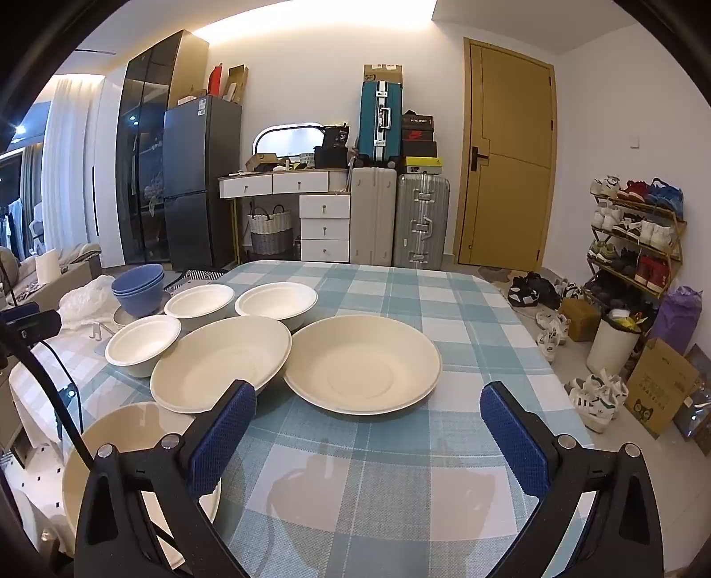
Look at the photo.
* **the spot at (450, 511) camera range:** 18.7 centimetres.
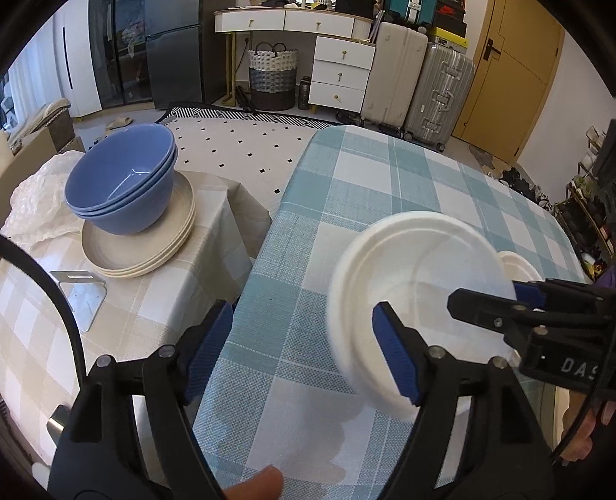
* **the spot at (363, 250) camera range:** 17.2 centimetres.
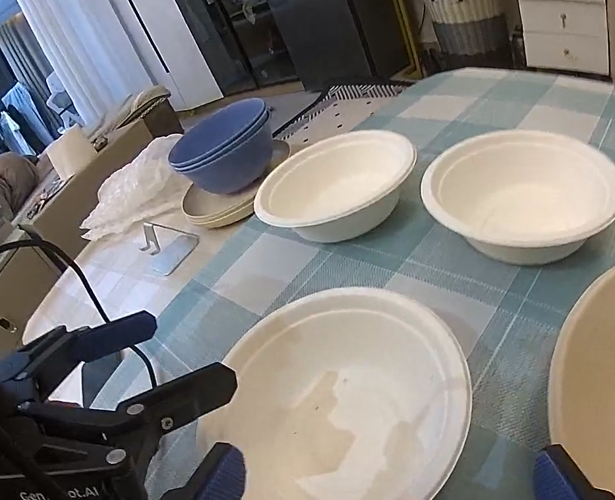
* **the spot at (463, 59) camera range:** 172.6 centimetres.
